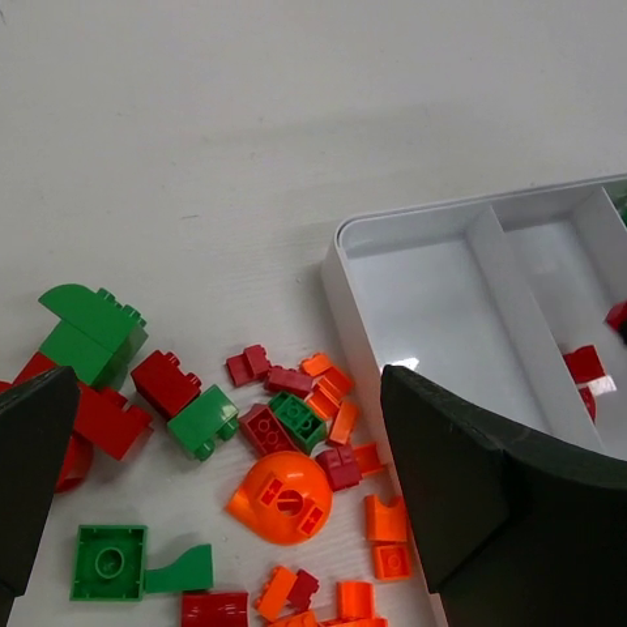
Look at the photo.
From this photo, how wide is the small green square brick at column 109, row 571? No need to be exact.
Probably around 3 cm.

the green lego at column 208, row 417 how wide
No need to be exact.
2 cm wide.

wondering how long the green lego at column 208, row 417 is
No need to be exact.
It's 3 cm long.

